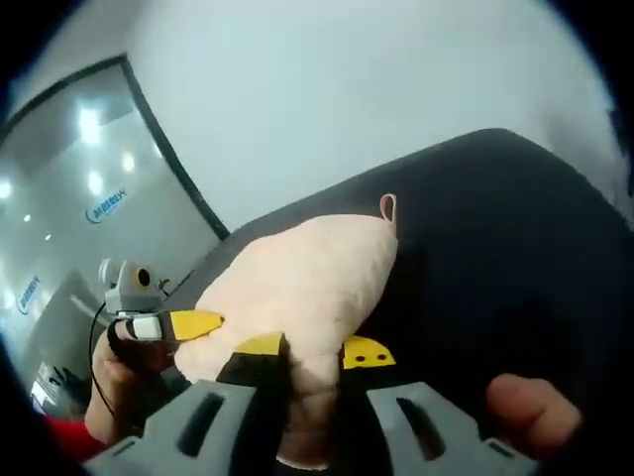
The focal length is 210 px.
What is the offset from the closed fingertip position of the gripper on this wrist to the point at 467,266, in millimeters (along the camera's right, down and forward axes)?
(129, -28, 29)

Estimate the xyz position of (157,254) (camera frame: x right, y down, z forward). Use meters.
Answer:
(-0.773, 0.084, 0.801)

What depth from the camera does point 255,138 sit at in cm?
66.6

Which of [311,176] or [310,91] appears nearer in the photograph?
[310,91]

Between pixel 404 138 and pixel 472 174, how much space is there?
0.276 metres

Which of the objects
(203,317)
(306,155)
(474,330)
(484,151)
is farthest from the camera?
(306,155)

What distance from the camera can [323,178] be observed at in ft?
2.212

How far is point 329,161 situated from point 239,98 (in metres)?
0.399

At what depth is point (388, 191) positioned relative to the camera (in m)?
0.380

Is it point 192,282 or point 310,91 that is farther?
point 192,282

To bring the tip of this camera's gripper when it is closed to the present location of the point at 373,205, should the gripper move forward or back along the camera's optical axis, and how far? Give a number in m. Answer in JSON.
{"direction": "forward", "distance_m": 0.240}

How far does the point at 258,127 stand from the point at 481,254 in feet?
2.359

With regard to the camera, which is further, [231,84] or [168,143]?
[168,143]

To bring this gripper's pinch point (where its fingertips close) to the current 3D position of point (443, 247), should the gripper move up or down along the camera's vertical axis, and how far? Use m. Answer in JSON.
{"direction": "up", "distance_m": 0.044}

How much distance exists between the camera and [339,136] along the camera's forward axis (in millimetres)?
559

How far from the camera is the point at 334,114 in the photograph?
0.520 meters

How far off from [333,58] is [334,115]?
17.7cm

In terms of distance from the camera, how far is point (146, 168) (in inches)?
30.55

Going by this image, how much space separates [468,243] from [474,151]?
27.6cm

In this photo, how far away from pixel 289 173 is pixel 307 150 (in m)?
0.116

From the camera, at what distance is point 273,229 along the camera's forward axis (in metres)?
0.602

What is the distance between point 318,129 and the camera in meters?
0.567

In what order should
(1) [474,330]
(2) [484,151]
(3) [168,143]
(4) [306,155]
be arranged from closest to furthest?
(1) [474,330], (2) [484,151], (4) [306,155], (3) [168,143]

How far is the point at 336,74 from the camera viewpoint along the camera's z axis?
17.20 inches

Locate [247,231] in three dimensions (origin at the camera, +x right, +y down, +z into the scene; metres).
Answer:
(-0.276, -0.022, 0.810)

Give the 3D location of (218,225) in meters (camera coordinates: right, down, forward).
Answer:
(-0.533, -0.063, 1.057)

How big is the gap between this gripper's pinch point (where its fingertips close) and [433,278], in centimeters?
11.1
